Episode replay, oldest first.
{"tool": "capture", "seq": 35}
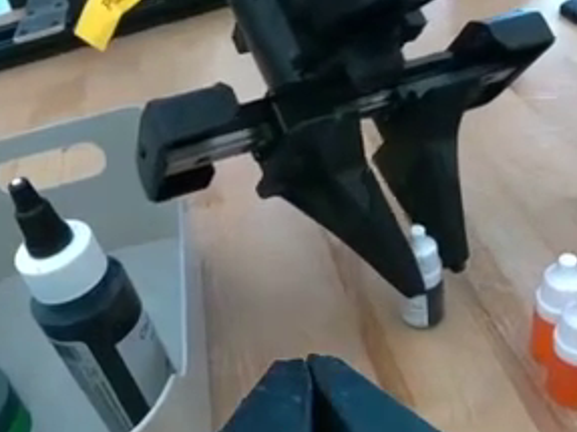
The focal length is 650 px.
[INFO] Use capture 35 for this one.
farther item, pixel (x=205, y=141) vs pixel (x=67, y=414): Pixel (x=67, y=414)
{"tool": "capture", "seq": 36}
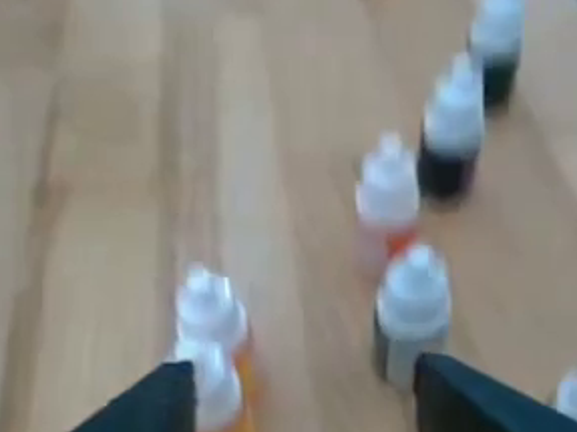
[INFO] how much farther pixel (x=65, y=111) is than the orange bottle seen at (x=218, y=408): 13 centimeters
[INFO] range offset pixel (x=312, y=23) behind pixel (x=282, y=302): 10 centimeters
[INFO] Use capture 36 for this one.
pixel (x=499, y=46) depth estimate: 23 centimeters
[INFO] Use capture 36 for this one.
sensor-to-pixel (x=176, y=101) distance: 28 centimeters
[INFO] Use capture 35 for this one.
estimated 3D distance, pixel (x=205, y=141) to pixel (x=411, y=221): 10 centimeters
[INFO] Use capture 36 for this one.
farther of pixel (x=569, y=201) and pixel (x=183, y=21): Pixel (x=183, y=21)
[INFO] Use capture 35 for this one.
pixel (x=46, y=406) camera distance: 28 centimeters
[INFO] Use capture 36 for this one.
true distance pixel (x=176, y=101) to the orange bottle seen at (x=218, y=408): 16 centimeters
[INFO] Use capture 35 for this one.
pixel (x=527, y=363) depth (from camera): 26 centimeters
